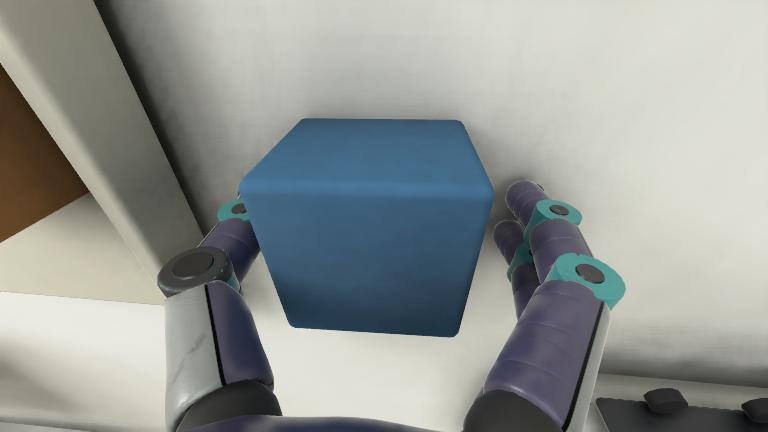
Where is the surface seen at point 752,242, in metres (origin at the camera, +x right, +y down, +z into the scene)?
(0.161, 0.012, 0.122)

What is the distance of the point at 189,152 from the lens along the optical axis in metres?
0.12

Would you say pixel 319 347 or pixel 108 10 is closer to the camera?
pixel 108 10

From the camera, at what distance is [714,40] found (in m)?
0.08

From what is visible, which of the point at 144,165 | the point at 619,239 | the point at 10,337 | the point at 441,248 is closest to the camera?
the point at 441,248

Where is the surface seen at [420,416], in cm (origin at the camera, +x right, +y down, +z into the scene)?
(3.5, 19.2, 26.7)

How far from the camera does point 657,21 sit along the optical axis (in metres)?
0.08

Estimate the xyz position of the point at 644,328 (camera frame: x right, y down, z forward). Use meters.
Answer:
(0.152, 0.066, 0.163)

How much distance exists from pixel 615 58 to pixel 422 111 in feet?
0.20

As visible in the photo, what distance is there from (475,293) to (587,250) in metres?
0.09

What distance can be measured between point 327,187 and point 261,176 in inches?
0.65

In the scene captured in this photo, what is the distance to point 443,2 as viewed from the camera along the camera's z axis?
0.264 feet

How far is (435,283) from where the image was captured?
7.8 centimetres

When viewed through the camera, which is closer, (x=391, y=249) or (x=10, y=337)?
(x=391, y=249)

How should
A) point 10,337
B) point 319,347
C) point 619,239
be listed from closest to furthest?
1. point 619,239
2. point 319,347
3. point 10,337

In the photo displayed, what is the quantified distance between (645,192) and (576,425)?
109 mm

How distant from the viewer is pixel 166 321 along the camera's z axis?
66 millimetres

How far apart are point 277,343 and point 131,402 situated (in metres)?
0.25

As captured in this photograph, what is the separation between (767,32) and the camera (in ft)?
0.26

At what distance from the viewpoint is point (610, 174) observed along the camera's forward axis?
10.8cm

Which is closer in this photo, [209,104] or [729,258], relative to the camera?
[209,104]

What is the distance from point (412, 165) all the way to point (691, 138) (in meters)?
0.11

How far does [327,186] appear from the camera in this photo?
0.207ft
